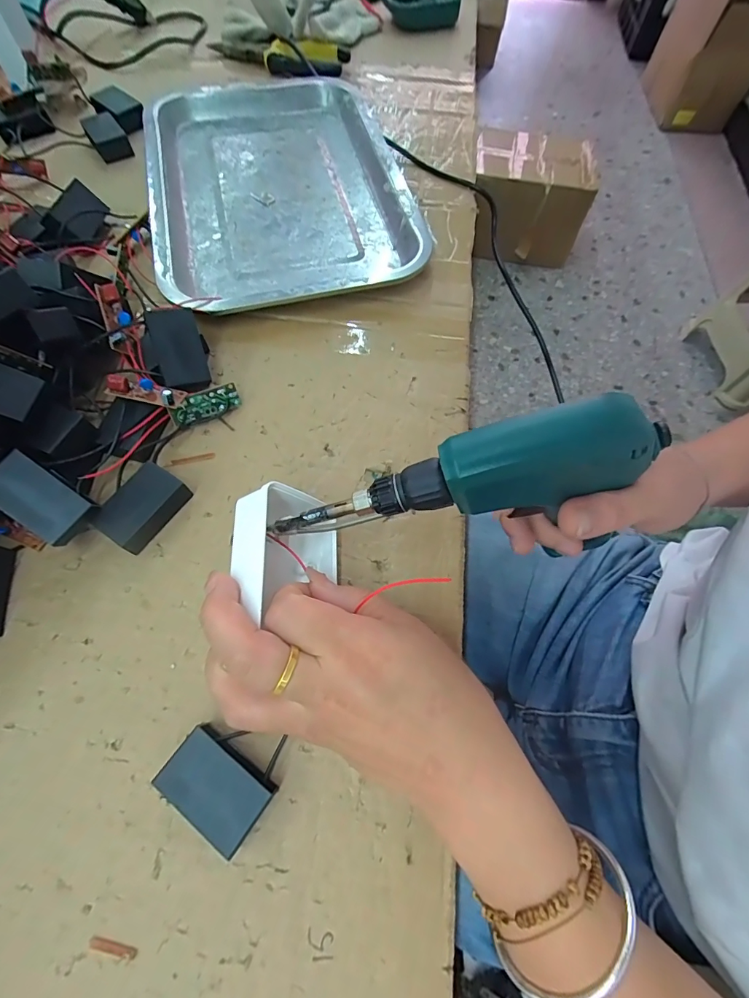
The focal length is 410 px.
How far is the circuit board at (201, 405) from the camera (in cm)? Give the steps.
Edge pixels: (171, 416), (239, 396)
Real span ≈ 4.7 cm
Apparent span = √((239 − 171)² + (416 − 396)²) = 71 px
Distance = focal length × real span ÷ apparent span = 410 × 4.7 ÷ 71 = 27.1 cm
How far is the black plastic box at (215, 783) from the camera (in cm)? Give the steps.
Edge pixels: (179, 745), (255, 822)
Real span ≈ 5.0 cm
Apparent span = √((255 − 179)² + (822 − 745)²) = 108 px
Distance = focal length × real span ÷ apparent span = 410 × 5.0 ÷ 108 = 19.0 cm
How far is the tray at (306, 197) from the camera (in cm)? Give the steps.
Edge pixels: (150, 237), (433, 237)
Real span ≈ 25.0 cm
Apparent span = 433 − 150 = 283 px
Distance = focal length × real span ÷ apparent span = 410 × 25.0 ÷ 283 = 36.2 cm
